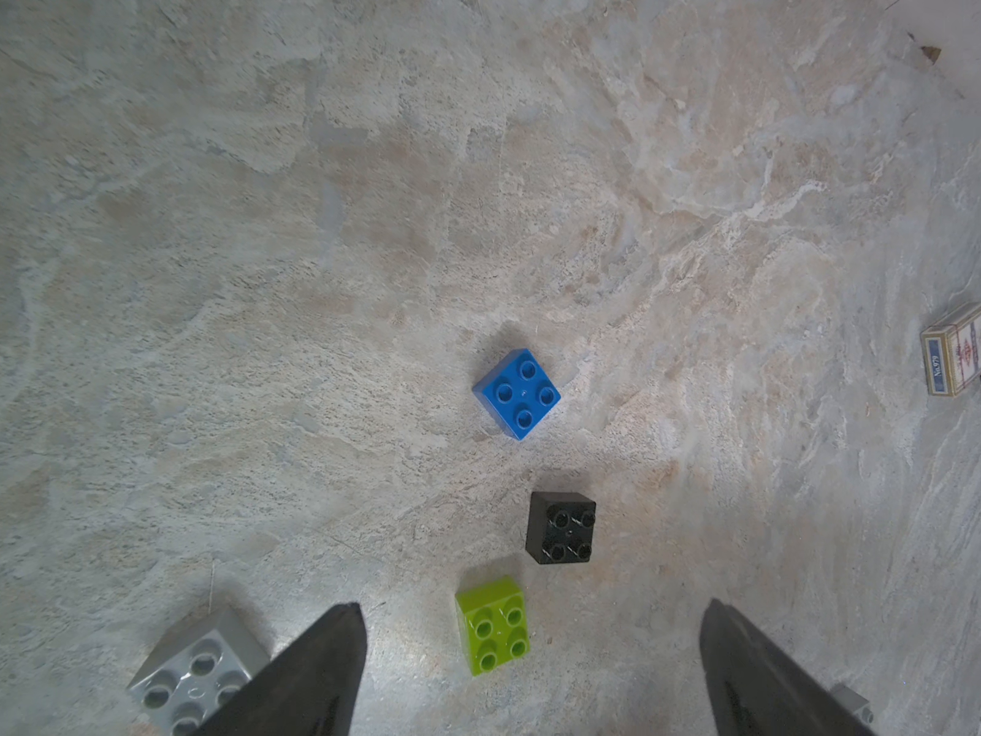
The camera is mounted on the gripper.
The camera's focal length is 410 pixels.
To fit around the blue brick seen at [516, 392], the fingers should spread 0.03 meters.
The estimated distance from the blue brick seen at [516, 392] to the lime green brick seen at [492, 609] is 0.10 meters.
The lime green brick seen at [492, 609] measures 0.03 meters across.
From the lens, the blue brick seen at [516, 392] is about 0.20 meters away.
